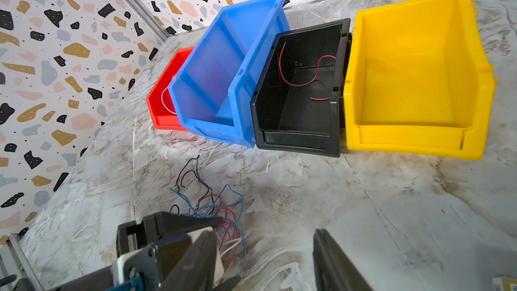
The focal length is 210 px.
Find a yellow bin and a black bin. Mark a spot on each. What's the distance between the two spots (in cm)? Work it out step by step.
Yellow bin: pixel (421, 82), depth ~ 28.2 cm
Black bin: pixel (295, 122), depth ~ 34.0 cm
Difference in the image plane ~ 17.1 cm
Depth difference = 34.0 - 28.2 = 5.8 cm
Straight-line distance = sqrt(difference in the image plane**2 + depth difference**2) = sqrt(17.1**2 + 5.8**2) = 18.1 cm
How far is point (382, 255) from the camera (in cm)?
21.0
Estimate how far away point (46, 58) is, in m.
0.593
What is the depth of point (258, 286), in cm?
24.3
